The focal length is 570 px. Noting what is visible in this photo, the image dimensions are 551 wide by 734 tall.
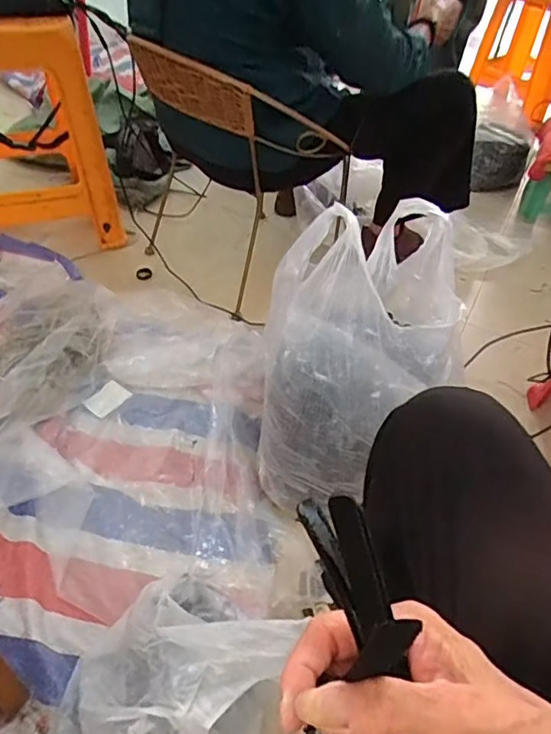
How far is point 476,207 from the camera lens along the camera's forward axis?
1.584m

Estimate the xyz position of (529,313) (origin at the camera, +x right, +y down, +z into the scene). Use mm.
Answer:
(593, -126, 1323)

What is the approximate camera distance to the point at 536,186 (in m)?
1.651

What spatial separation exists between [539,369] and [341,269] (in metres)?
0.611

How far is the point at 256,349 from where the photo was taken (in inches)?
40.05

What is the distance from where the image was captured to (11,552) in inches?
30.98

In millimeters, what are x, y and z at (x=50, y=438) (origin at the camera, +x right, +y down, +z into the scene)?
(-368, 117, 927)

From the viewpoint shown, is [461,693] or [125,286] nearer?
[461,693]

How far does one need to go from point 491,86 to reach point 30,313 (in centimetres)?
205.6

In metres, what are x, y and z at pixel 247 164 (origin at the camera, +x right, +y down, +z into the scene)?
(-0.052, -0.377, 1.051)

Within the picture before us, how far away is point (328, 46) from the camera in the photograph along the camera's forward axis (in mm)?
969

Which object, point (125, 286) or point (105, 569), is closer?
point (105, 569)

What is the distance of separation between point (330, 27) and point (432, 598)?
2.941 feet

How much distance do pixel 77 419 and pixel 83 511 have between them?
0.193 m

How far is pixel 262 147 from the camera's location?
40.13 inches

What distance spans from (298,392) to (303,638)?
21.12 inches

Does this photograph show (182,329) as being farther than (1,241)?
No

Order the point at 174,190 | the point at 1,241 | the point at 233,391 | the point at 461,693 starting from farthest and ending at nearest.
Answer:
the point at 174,190, the point at 1,241, the point at 233,391, the point at 461,693

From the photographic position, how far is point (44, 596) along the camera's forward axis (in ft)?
2.461

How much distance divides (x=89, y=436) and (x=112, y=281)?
499 mm

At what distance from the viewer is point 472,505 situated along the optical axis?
40.6 cm

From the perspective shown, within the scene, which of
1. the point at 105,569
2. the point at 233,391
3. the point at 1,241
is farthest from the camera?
the point at 1,241

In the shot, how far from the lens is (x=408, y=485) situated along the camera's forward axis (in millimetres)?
419
